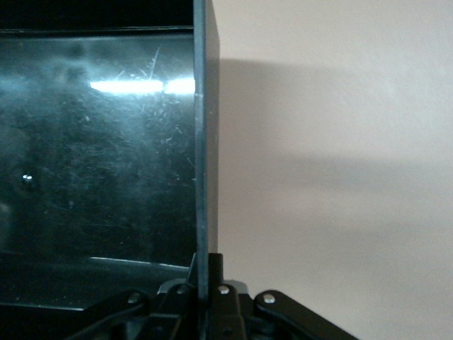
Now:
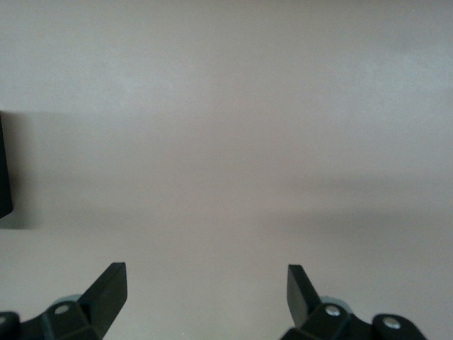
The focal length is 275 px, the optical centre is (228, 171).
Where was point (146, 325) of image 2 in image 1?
out of view
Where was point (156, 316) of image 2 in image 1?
out of view
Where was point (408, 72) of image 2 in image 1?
out of view
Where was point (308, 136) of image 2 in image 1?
[351, 167]
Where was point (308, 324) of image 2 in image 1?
on the gripper
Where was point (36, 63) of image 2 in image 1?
out of view
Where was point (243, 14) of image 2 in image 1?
out of view
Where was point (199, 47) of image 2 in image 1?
out of view
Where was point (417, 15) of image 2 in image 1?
out of view
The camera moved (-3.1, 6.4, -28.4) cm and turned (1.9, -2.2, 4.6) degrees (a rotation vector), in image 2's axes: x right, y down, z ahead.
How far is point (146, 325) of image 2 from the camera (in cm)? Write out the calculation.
Match in image 1: out of view, so can't triangulate
Depth by eye ~ 63.7 cm
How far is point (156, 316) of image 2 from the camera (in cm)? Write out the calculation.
Match in image 1: out of view, so can't triangulate
Depth by eye ~ 63.1 cm
